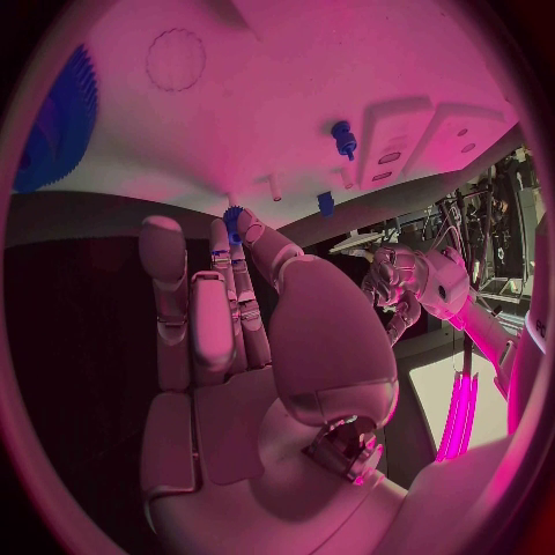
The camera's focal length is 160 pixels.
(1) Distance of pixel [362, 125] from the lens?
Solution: Roughly 8.1 cm.
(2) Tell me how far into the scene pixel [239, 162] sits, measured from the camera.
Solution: Roughly 10.0 cm.
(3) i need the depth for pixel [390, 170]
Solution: Roughly 12.8 cm.
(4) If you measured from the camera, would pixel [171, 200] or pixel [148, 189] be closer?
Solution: Pixel [148, 189].
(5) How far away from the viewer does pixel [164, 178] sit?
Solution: Roughly 8.6 cm.
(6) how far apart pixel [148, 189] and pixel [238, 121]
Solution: Roughly 7.7 cm.
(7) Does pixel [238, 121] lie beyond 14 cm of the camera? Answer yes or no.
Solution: No.
